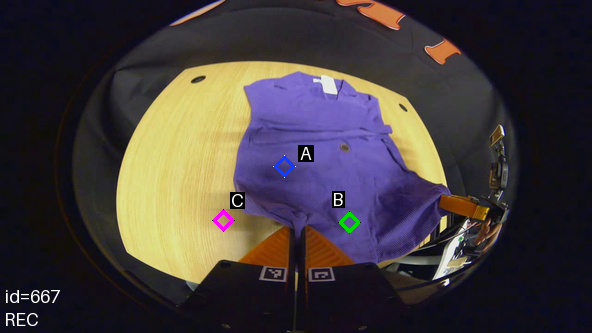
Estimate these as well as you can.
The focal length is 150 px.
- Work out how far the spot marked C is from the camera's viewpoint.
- Judging by eye, the spot marked C is 23.3 cm from the camera.
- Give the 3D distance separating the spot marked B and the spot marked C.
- The spot marked B and the spot marked C sit about 23.6 cm from each other.
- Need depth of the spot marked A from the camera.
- The photo places the spot marked A at a depth of 28.7 cm.
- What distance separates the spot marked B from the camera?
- The distance from the camera to the spot marked B comes out to 25.2 cm.
